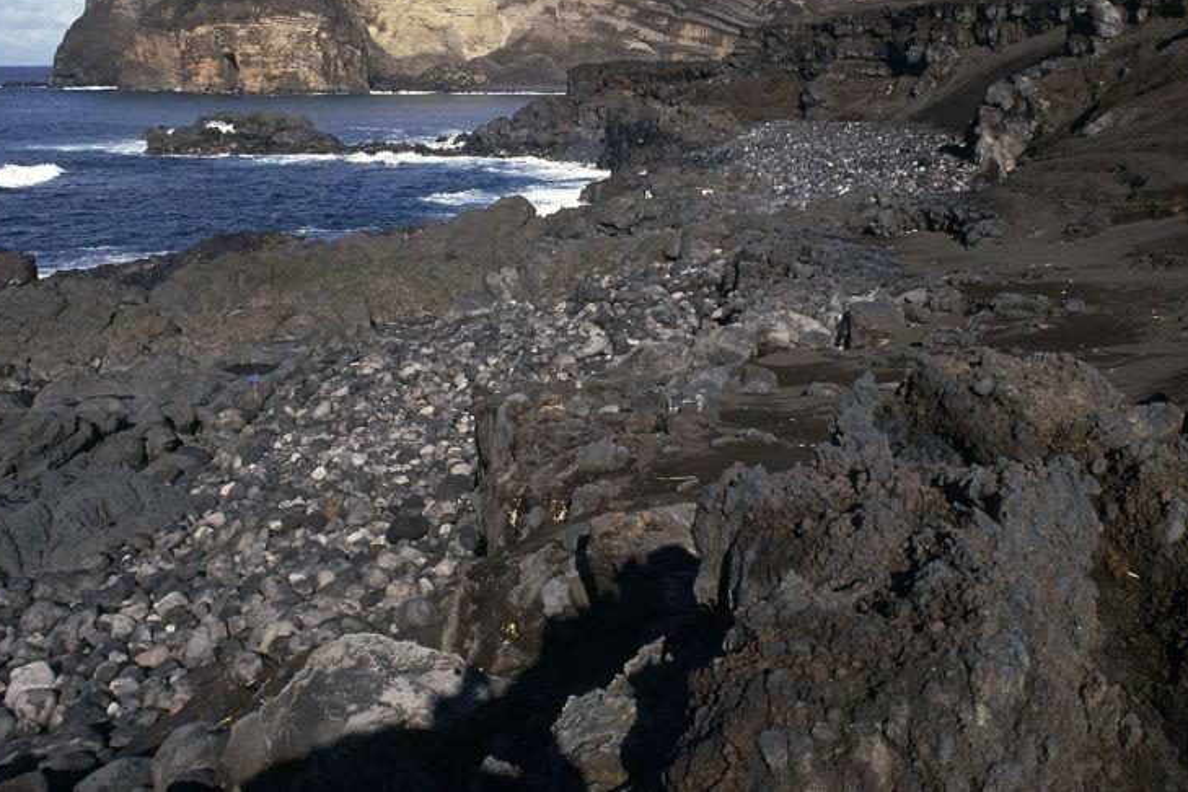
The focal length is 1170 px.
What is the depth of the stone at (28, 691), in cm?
628.1
